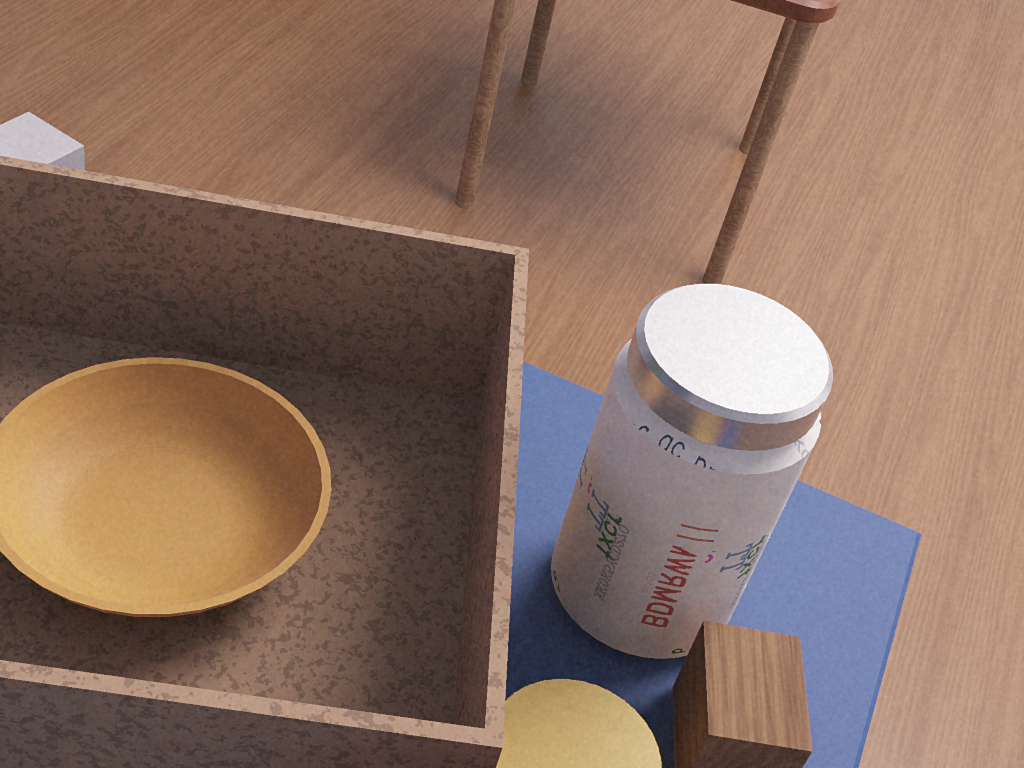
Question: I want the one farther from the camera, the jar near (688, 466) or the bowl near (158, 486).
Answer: the bowl

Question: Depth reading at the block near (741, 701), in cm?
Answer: 41.4 centimetres

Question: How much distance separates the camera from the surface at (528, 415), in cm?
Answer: 53.8 centimetres

